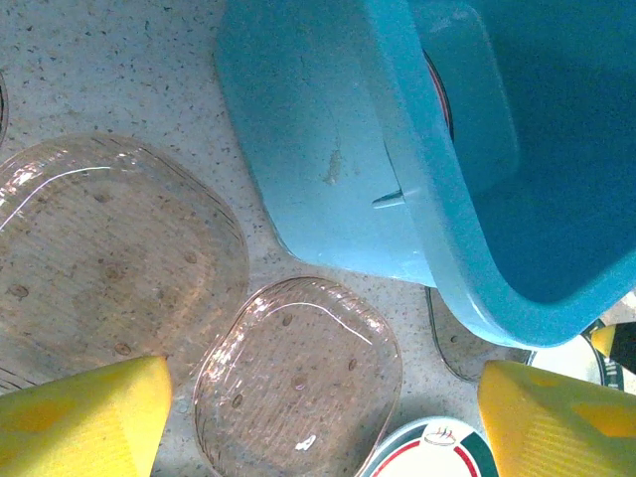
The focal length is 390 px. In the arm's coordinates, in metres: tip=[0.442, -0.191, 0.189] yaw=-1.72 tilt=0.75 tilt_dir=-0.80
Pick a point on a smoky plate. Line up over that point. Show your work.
Smoky plate: at (299, 369)
Going straight down, the gripper lands at: (191, 315)
Error right in the image ≈ 0.077 m
Error up in the image ≈ -0.041 m
Image right, in the arm's axes = (cos(yaw), sin(yaw)) = (cos(-1.72), sin(-1.72)) = (-0.149, -0.989)
Image up, in the arm's axes = (-sin(yaw), cos(yaw)) = (0.989, -0.149)
Move = error right × image right + error up × image up = 0.077 × (-0.149, -0.989) + (-0.041) × (0.989, -0.149) = (-0.052, -0.070) m
New position = tip + move = (0.442, -0.191) + (-0.052, -0.070) = (0.390, -0.261) m
Length of the move = √((-0.052)² + (-0.070)²) = 0.087 m
Lined up before moving (within 0.02 m)? 0.087 ≥ 0.02, so no
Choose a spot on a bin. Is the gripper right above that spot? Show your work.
Bin: at (328, 169)
Going straight down, the gripper lands at: (191, 315)
Error right in the image ≈ 0.033 m
Error up in the image ≈ 0.070 m
Image right, in the arm's axes = (cos(yaw), sin(yaw)) = (cos(-1.72), sin(-1.72)) = (-0.149, -0.989)
Image up, in the arm's axes = (-sin(yaw), cos(yaw)) = (0.989, -0.149)
Move = error right × image right + error up × image up = 0.033 × (-0.149, -0.989) + 0.070 × (0.989, -0.149) = (0.064, -0.043) m
New position = tip + move = (0.442, -0.191) + (0.064, -0.043) = (0.506, -0.234) m
Length of the move = √(0.064² + (-0.043)²) = 0.077 m
Lined up (within 0.02 m)? 0.077 ≥ 0.02, so no
